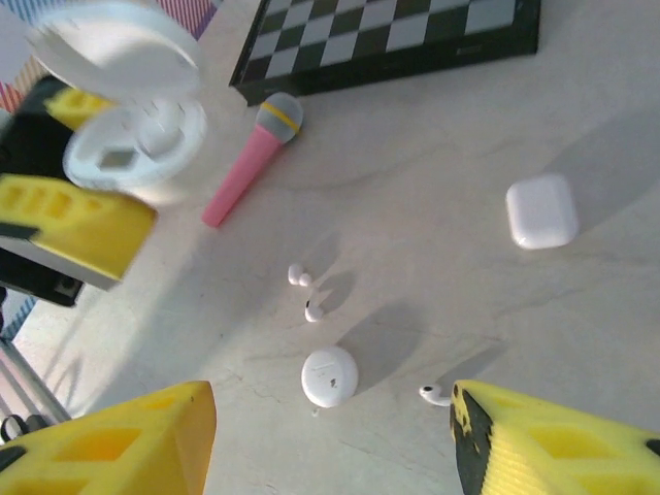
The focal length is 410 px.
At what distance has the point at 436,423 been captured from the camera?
29.6 cm

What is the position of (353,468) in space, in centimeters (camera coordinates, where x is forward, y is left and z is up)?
(31.1, -2.2, -17.0)

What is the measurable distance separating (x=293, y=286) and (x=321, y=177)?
12.4cm

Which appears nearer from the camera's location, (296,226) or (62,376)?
(296,226)

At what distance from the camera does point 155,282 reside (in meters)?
0.51

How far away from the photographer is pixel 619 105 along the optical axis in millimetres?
324

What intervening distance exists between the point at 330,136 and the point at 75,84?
0.34 m

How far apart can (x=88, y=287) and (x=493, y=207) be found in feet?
1.76

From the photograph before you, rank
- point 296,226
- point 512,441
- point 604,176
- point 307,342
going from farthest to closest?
point 296,226, point 307,342, point 604,176, point 512,441

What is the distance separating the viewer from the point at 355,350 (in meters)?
0.35

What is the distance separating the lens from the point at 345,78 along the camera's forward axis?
1.521 ft

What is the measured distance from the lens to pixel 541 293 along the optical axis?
0.30 metres

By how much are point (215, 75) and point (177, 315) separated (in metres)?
0.39

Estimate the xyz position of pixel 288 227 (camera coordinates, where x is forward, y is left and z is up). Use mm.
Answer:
(439, 40, 23)

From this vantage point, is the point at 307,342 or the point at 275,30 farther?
the point at 275,30

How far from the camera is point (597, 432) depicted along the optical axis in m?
0.07

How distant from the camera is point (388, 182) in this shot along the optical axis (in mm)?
401
